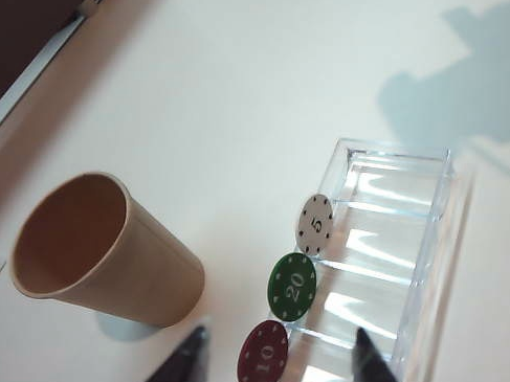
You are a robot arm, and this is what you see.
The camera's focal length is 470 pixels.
In image coordinates where x increases rightward, what sign, positive or negative, does the horizontal displacement from the green chip at 291,286 to the tan paper cup have?
[A] negative
[B] positive
[A] negative
Reading the picture like a line of English text, which of the green chip at 291,286 or the tan paper cup would you reach last?
[A] the tan paper cup
[B] the green chip
[B] the green chip
